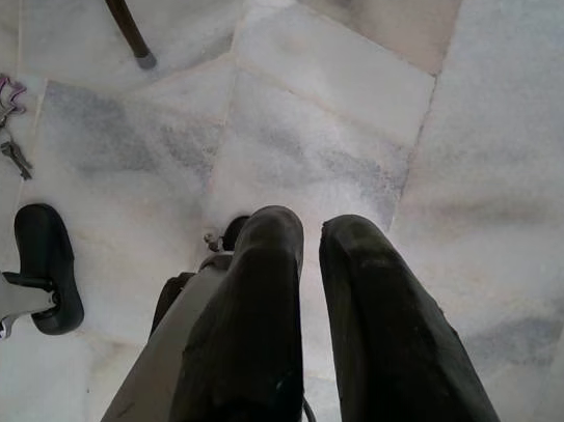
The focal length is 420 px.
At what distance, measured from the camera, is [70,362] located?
2.136 feet

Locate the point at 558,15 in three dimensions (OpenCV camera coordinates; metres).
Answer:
(0.424, -0.302, 0.636)

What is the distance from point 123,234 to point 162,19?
0.32 m

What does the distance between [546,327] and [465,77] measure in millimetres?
419

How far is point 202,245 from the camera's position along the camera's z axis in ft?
2.09

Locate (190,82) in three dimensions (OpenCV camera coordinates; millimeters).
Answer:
(-135, -190, 614)

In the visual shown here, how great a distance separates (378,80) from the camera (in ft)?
2.06

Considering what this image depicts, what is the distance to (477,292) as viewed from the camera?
66.2 cm

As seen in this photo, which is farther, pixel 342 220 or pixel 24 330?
pixel 24 330

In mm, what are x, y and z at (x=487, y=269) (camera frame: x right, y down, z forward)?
(324, 92, 660)

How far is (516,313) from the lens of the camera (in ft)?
2.19

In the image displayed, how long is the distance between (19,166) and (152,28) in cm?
28.1

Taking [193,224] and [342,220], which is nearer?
[342,220]

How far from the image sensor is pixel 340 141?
0.63m

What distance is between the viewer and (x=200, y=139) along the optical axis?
0.62 metres

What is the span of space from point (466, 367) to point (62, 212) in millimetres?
667

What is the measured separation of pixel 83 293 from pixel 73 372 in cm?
12.8

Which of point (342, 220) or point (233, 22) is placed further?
point (233, 22)

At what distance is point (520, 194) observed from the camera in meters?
0.65

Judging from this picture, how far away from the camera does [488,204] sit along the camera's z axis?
0.65 m

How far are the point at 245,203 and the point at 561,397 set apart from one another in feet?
1.97
